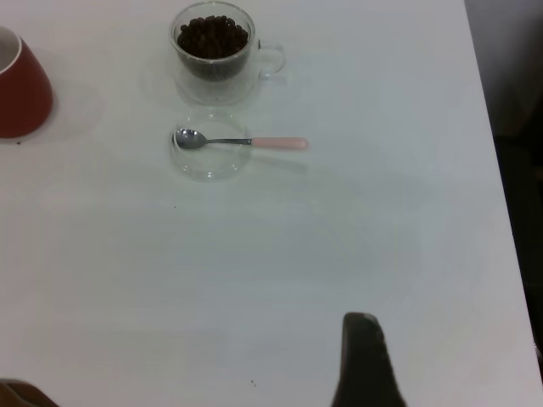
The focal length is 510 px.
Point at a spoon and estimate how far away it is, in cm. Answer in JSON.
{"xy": [187, 139], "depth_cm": 54.7}
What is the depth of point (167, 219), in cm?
50.4
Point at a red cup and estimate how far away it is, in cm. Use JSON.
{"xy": [25, 85], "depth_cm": 51.0}
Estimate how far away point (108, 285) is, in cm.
47.1
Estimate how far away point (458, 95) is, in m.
0.589
